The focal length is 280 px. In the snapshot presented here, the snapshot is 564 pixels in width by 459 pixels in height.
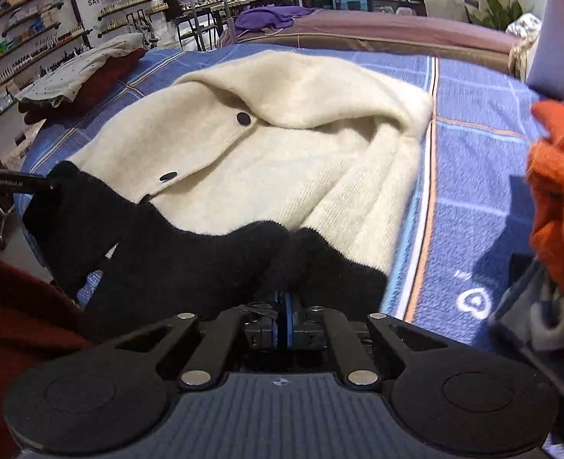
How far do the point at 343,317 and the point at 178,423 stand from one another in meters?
0.06

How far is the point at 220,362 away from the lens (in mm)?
62

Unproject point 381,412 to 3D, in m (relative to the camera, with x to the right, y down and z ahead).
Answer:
(0.019, 0.035, 0.044)

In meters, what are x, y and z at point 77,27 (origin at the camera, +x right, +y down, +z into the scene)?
(-2.115, -2.075, 1.785)

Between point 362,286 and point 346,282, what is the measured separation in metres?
0.01

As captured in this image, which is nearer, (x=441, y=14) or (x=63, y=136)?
(x=63, y=136)

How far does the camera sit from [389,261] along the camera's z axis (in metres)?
0.19

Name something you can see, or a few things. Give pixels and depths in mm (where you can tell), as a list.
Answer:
- cardigan [282, 129]: 324 mm
- black hem [190, 255]

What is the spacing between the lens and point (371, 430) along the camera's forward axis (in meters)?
0.04

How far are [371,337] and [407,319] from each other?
0.10 metres

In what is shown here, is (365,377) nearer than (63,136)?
Yes

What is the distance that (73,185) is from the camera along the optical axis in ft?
0.82

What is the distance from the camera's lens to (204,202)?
0.25 metres

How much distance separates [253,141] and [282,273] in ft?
0.64

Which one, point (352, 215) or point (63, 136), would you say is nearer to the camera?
point (352, 215)

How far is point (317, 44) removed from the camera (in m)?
0.85

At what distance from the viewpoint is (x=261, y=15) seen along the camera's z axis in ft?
3.03

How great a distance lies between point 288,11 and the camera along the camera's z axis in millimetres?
1023
